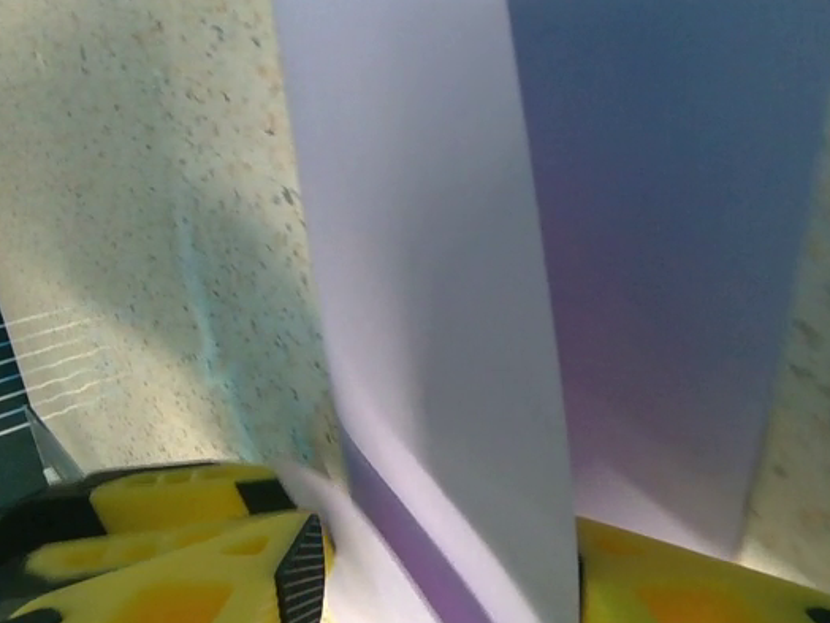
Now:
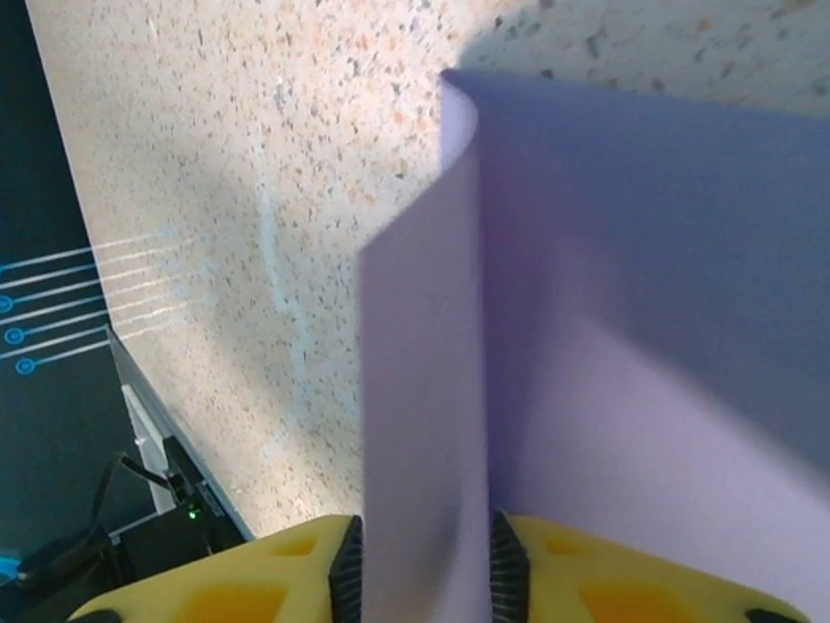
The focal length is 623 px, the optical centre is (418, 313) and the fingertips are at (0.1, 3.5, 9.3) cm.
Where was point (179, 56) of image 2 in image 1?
[66, 80]
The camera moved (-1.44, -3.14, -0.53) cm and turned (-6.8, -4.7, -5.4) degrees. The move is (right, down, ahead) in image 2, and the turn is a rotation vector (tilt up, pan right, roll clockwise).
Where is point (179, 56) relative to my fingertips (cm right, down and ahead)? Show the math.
In image 1: (66, 80)
Lens distortion: small
Without the rotation = (66, 80) rotated by (6.8, 4.7, 5.4) degrees = (140, -28)
Parallax in y = -28 - 56 = -84 px
Pixels from centre = -28 - 313 = -341 px
Depth = (focal length * move down - pixels from centre * move ahead) / parallax = (623 * (-3.14) - (-341) * (-0.53)) / (-84) = (-1956.22 - 180.73) / (-84) = -2136.95 / (-84) = 25.4 cm
Right of the camera ≈ -9.9 cm
Down from the camera ≈ -10.7 cm
Offset = (right, down, depth) - fingertips = (-9.9, -10.7, 25.4) - (0.1, 3.5, 9.3) = (-10.0, -14.2, 16.1) cm
Is that point where the fingertips would close? no
